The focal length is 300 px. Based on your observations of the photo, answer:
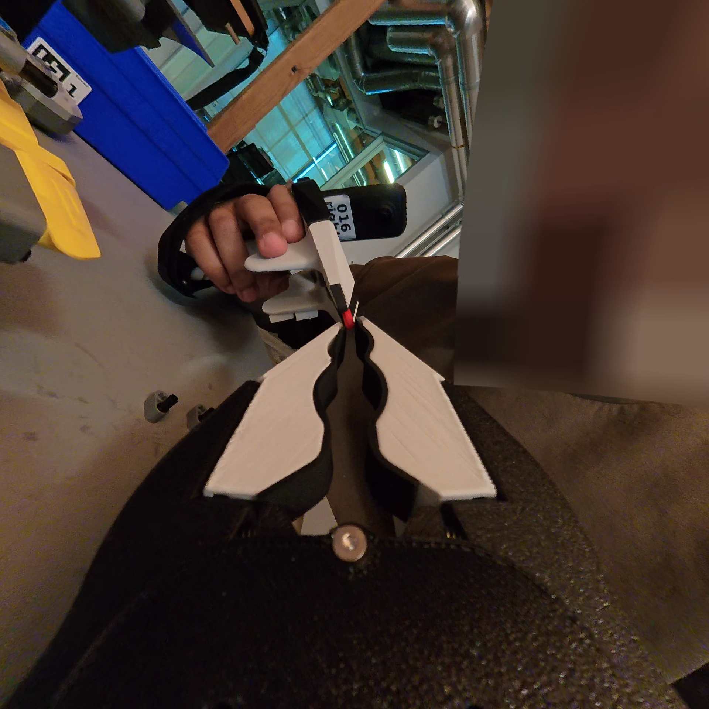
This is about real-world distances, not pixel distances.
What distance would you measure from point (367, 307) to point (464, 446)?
32.9cm

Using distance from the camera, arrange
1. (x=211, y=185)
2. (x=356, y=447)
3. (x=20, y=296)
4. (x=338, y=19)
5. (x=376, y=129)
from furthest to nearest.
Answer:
1. (x=376, y=129)
2. (x=338, y=19)
3. (x=211, y=185)
4. (x=356, y=447)
5. (x=20, y=296)

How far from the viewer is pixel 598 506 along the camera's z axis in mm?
205

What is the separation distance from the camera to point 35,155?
8.2cm

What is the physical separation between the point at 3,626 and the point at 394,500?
10.1 centimetres

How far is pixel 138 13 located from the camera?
10.3 cm

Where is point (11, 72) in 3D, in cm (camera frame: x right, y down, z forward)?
(-9.0, -7.4, 7.9)

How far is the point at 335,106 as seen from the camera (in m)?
4.627

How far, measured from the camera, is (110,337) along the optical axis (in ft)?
0.537

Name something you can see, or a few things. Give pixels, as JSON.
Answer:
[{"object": "small red pin", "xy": [348, 319]}]

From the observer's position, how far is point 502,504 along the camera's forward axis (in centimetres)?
6.2

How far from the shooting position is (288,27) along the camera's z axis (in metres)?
3.913

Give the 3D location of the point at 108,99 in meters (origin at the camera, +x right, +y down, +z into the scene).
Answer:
(-0.244, -0.253, 0.295)

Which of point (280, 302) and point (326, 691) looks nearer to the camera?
point (326, 691)

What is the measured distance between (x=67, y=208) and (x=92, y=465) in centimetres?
9.1

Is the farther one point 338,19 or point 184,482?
point 338,19

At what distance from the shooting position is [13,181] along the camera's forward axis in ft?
0.224

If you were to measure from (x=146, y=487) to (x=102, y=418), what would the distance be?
9.1 cm
